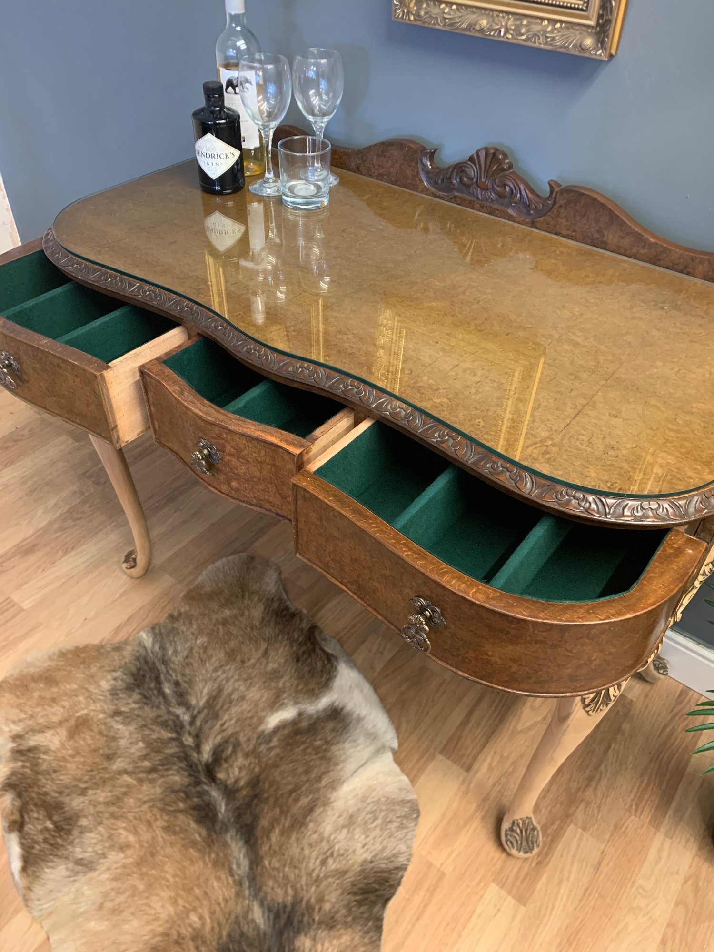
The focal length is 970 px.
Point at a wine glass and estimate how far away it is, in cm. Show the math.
Position in the image: (265, 104)
Edge pixels: (263, 53), (267, 194)
Size in pixels = √((267 - 263)² + (194 - 53)²) = 141 px
Physical size ≈ 20.4 cm
Distance from the camera = focal length × physical size / size in pixels = 970 × 20.4 / 141 = 140.3 cm
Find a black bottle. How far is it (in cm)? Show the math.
Position in the image: (218, 143)
Edge pixels: (211, 80), (223, 194)
Size in pixels = √((223 - 211)² + (194 - 80)²) = 115 px
Physical size ≈ 16.7 cm
Distance from the camera = focal length × physical size / size in pixels = 970 × 16.7 / 115 = 140.9 cm
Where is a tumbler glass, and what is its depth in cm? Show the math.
Position in the image: (304, 171)
Edge pixels: (302, 135), (306, 208)
Size in pixels = √((306 - 302)² + (208 - 135)²) = 73 px
Physical size ≈ 10.9 cm
Distance from the camera = focal length × physical size / size in pixels = 970 × 10.9 / 73 = 144.8 cm
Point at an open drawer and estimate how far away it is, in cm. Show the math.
Position in the image: (487, 566)
Edge pixels: (293, 486), (659, 635)
Size in pixels = √((659 - 293)² + (635 - 486)²) = 395 px
Physical size ≈ 44.2 cm
Distance from the camera = focal length × physical size / size in pixels = 970 × 44.2 / 395 = 108.5 cm
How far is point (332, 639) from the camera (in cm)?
157.5
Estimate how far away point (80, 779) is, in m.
1.382
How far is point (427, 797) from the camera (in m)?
1.400
